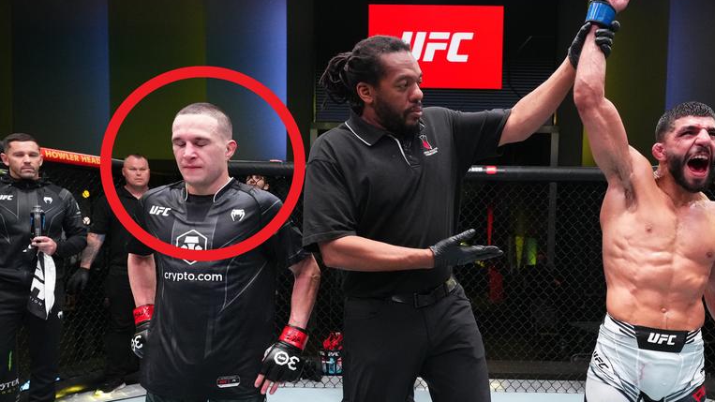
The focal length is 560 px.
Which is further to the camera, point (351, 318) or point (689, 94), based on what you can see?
point (689, 94)

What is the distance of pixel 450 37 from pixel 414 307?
5757 mm

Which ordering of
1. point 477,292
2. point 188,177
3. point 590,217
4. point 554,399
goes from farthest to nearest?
point 477,292, point 590,217, point 554,399, point 188,177

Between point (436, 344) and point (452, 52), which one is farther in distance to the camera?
point (452, 52)

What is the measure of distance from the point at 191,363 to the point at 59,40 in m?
6.75

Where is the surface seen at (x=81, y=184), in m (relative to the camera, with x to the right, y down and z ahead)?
(-2.39, -0.14, 5.34)

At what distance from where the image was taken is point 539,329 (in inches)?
217

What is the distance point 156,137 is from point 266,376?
244 inches

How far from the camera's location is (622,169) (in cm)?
203

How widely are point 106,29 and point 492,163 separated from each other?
5.20 m

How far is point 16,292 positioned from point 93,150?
4146mm

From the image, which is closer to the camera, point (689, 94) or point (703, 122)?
point (703, 122)

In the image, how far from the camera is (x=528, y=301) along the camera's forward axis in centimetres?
611

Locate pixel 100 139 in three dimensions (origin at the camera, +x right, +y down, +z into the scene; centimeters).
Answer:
(-316, -77, 757)

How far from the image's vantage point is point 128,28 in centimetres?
757

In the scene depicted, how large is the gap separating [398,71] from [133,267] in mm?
1315

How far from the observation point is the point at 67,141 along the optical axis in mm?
7475

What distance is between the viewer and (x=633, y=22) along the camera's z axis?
6835 millimetres

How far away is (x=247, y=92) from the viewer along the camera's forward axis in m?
7.74

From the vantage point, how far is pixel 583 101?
180 cm

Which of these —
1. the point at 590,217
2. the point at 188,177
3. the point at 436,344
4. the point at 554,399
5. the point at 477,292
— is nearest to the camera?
the point at 436,344

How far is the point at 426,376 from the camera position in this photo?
180 cm

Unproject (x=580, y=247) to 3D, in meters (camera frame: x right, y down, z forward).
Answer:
(2.42, 0.51, 5.77)
